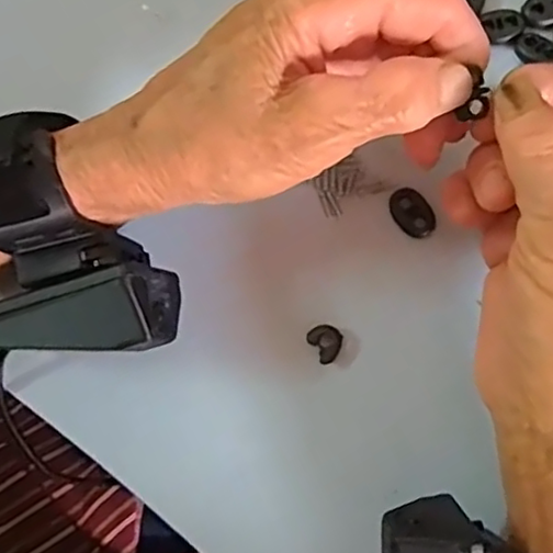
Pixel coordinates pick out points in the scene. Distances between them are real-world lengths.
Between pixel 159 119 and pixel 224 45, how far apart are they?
0.097 ft

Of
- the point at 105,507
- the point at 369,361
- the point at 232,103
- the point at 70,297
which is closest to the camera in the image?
the point at 232,103

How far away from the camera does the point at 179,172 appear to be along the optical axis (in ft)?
0.704

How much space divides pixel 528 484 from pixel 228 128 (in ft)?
0.469

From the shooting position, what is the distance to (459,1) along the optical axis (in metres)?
0.202

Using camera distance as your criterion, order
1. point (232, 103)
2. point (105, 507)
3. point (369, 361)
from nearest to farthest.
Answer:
point (232, 103) → point (369, 361) → point (105, 507)

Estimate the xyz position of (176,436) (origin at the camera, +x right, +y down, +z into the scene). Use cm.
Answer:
(-3.8, 6.2, 28.8)

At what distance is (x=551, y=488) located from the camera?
0.207 m

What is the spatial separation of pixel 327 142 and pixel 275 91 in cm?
2.1

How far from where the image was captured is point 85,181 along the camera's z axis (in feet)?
0.753

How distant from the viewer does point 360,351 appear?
28.0cm

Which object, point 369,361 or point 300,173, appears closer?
point 300,173

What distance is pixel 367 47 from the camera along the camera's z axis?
0.708ft

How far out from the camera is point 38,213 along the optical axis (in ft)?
0.781

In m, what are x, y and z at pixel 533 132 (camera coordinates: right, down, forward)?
(0.075, -0.042, 0.193)

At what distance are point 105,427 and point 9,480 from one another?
0.168 metres

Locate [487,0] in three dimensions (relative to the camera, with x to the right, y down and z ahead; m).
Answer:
(0.092, -0.121, 0.286)

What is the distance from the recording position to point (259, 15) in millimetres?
200

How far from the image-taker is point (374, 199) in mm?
285

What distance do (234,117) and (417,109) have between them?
5.4cm

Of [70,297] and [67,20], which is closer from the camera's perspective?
[70,297]
